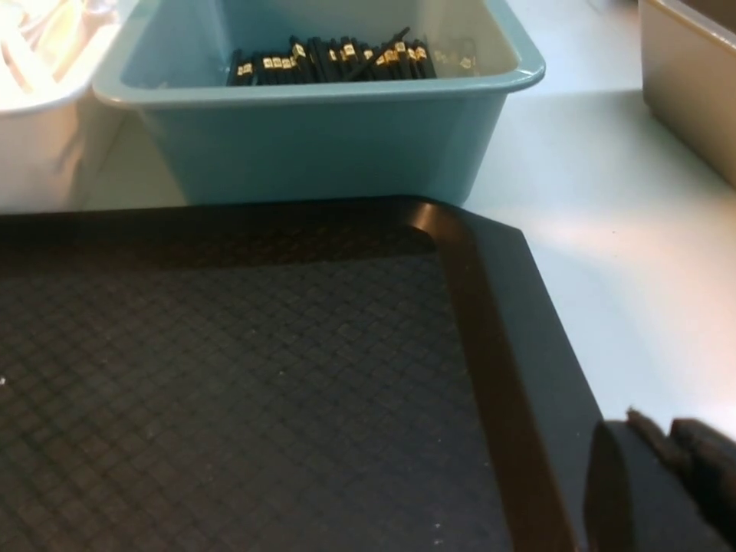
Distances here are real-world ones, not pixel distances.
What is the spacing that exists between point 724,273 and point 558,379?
0.525 feet

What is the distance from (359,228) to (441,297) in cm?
7.5

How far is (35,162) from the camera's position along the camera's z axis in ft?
1.252

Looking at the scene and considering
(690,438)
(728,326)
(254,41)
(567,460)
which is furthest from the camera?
(254,41)

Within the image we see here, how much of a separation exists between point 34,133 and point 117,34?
0.286 ft

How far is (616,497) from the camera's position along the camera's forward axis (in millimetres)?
86

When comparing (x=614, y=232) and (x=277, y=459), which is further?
(x=614, y=232)

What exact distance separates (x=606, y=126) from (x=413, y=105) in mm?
221

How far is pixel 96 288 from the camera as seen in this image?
373 millimetres

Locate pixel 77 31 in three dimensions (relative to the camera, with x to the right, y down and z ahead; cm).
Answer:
(-17.6, -14.8, 43.3)

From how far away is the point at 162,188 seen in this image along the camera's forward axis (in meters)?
0.446

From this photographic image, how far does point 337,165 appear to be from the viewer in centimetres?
39.3

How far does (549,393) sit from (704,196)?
0.775ft

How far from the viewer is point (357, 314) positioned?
1.145 feet

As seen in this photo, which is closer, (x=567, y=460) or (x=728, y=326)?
(x=567, y=460)

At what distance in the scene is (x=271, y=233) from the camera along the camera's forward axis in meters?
0.403

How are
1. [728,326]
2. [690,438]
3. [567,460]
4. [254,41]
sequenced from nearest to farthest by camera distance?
[690,438] < [567,460] < [728,326] < [254,41]

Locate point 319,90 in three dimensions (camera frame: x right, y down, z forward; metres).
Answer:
(-0.024, -0.092, 0.347)

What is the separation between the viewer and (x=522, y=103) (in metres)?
0.547

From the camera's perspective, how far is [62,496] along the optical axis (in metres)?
0.272

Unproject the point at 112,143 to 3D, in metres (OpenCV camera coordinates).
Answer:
(-0.174, -0.090, 0.484)

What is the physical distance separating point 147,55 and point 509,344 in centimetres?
27.5

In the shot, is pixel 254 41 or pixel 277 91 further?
pixel 254 41
